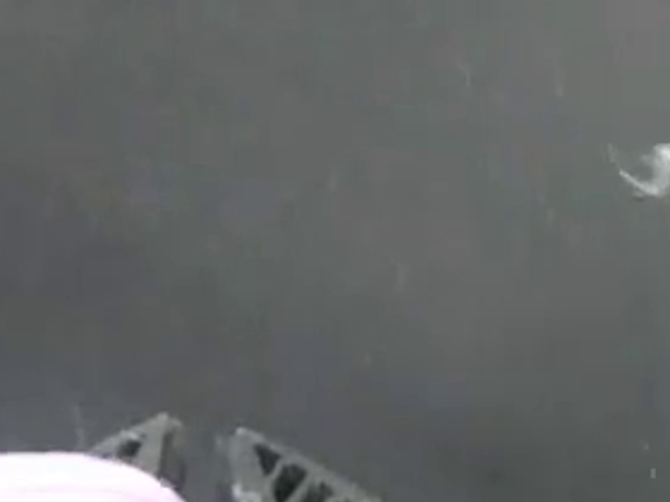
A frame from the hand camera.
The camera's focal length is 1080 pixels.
Camera-to-point at (x=1, y=161) range, in mm? Use a full sentence. -> The distance between the camera and the point at (x=1, y=161) comes out to 249 mm.
So how far away from us is the point at (x=424, y=288) in this picture, in mm? Use a full sentence. -> The camera sees the point at (x=424, y=288) at a depth of 267 mm.
What's the distance from my viewpoint to the point at (x=388, y=452), in mm? Use a full sentence. -> Measured from the camera, the point at (x=388, y=452) is 249 mm away.
i need the depth for the point at (x=293, y=405)
In mm, please. Use a full sentence. -> Relative to the camera, the point at (x=293, y=405) sits at a depth of 247 mm.
